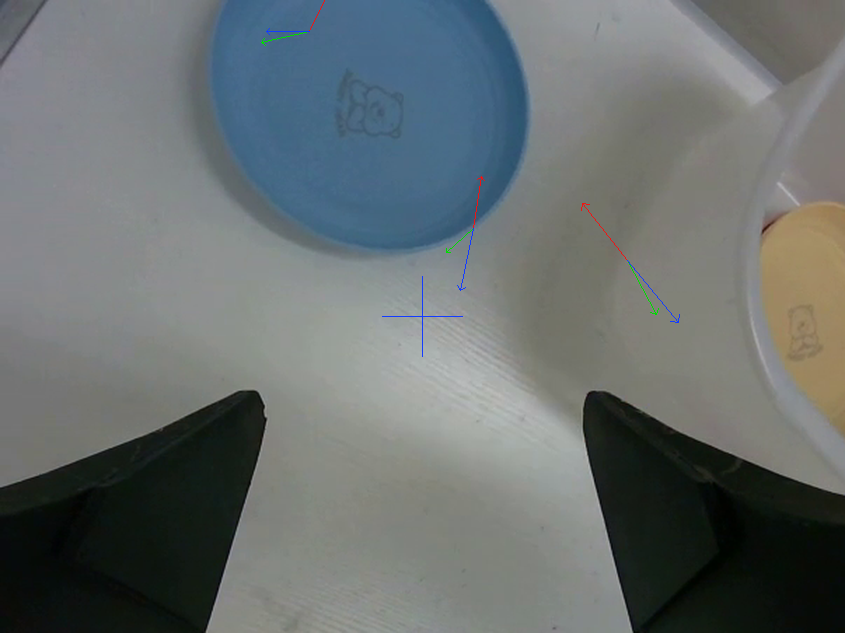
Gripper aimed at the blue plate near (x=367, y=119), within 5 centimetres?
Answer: no
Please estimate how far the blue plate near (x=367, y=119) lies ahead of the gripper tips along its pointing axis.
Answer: 24.8 centimetres ahead.
